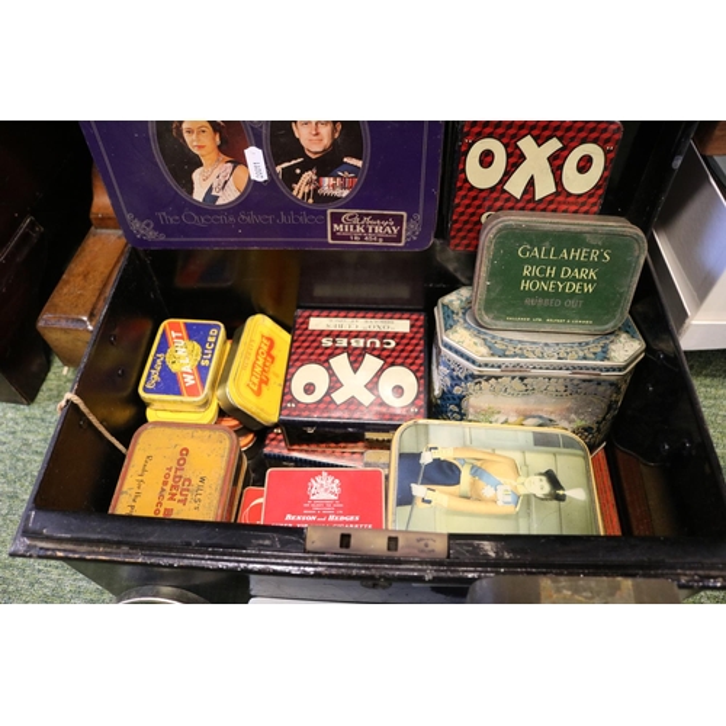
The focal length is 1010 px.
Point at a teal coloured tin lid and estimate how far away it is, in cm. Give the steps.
Position in the image: (556, 272)
Opposite edges: (474, 279), (642, 266)
Span in the image = sqrt((642 - 474)^2 + (279 - 266)^2) = 169 px
Real span: about 11.2 cm
Distance = focal length * real span / span in the image = 1010 * 11.2 / 169 = 66.9 cm
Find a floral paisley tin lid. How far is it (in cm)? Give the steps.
Position in the image: (532, 344)
Opposite edges: (437, 331), (641, 357)
Span in the image = sqrt((641 - 437)^2 + (357 - 331)^2) = 206 px
Real span: about 13.9 cm
Distance = focal length * real span / span in the image = 1010 * 13.9 / 206 = 68.2 cm
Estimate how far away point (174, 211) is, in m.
0.683
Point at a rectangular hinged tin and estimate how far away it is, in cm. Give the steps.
Position in the image: (270, 182)
Opposite edges: (102, 176), (436, 188)
Span in the image = sqrt((436 - 102)^2 + (188 - 176)^2) = 334 px
Real span: about 21.9 cm
Distance = focal length * real span / span in the image = 1010 * 21.9 / 334 = 66.2 cm
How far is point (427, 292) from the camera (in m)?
0.747
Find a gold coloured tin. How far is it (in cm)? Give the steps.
Position in the image: (491, 481)
Opposite edges: (389, 472), (596, 490)
Span in the image = sqrt((596 - 389)^2 + (490 - 472)^2) = 208 px
Real span: about 13.8 cm
Distance = focal length * real span / span in the image = 1010 * 13.8 / 208 = 67.0 cm
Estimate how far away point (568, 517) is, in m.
0.662
